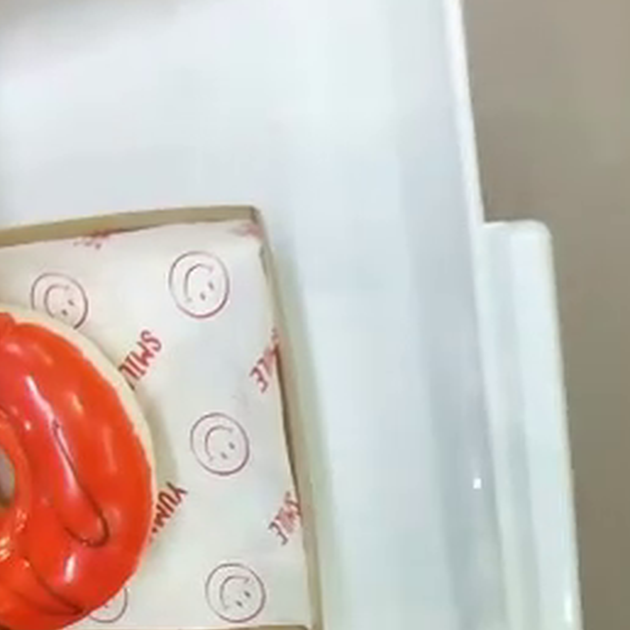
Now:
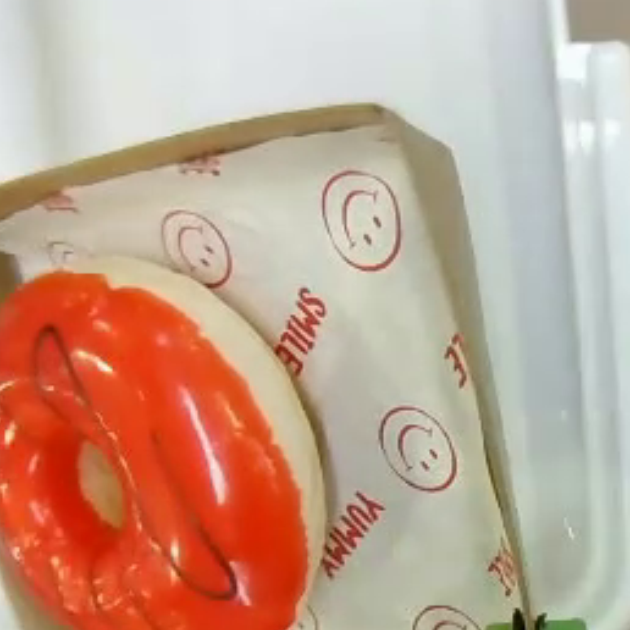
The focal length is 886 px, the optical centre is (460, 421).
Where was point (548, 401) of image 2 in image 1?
[475, 574]
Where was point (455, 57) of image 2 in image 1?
[379, 229]
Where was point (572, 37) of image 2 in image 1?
[499, 207]
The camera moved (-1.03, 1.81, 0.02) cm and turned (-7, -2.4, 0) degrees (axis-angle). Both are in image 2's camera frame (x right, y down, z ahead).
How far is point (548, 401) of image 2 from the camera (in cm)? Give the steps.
Match in image 1: (475, 574)
Lens distortion: small
Without the rotation = (475, 574) rotated by (7, 2.4, 0) degrees = (512, 464)
Parallax in y = 464 - 401 = 63 px
Pixels from centre = 464 - 421 = 43 px
Depth = (focal length * move down - pixels from centre * move ahead) / parallax = (886 * 1.81 - 43 * 0.02) / 63 = (1603.66 - 0.86) / 63 = 1602.8 / 63 = 25.4 cm
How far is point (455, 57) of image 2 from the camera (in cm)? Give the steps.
Match in image 1: (379, 229)
Lens distortion: too large to triangulate
Depth: about 21.8 cm
